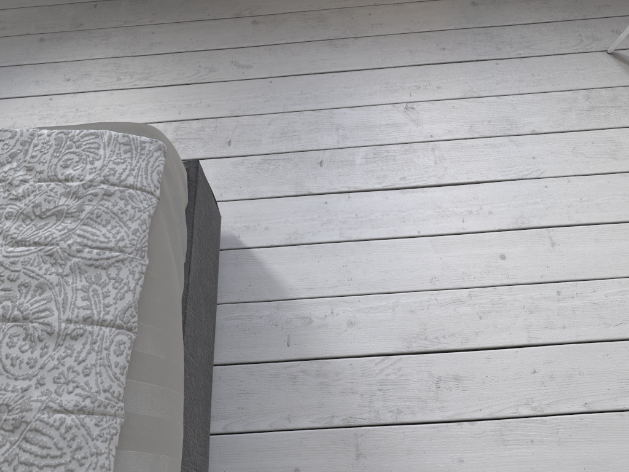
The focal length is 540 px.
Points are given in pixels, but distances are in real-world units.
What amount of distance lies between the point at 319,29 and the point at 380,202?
811 millimetres

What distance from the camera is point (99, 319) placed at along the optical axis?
0.89 meters

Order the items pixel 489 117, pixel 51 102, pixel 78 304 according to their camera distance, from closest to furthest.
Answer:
1. pixel 78 304
2. pixel 489 117
3. pixel 51 102

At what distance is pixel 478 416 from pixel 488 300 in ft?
1.03

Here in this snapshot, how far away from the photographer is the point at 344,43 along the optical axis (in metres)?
2.02

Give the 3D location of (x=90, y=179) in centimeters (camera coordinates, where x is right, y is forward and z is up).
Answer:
(-42, 102, 10)

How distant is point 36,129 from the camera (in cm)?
110

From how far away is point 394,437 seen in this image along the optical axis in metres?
1.32

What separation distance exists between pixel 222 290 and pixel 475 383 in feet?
2.37

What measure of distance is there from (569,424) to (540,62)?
1.23 m

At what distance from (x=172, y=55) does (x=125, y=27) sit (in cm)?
27

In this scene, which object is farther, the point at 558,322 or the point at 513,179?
the point at 513,179

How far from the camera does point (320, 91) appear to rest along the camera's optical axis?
1.91 metres

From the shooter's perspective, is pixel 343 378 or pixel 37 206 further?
pixel 343 378

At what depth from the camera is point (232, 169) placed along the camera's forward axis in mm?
1759

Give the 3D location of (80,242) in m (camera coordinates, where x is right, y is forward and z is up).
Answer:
(-0.41, 0.96, -0.01)

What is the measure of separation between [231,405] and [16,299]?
0.65 metres

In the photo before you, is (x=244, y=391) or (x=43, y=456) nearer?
(x=43, y=456)

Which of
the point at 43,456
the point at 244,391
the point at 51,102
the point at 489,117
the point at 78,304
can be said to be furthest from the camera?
the point at 51,102

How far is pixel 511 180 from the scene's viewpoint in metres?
1.67

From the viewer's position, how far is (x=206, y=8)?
2.18 m

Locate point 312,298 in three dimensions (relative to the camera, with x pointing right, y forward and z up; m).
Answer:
(0.00, 1.51, -0.18)

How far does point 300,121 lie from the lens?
184cm
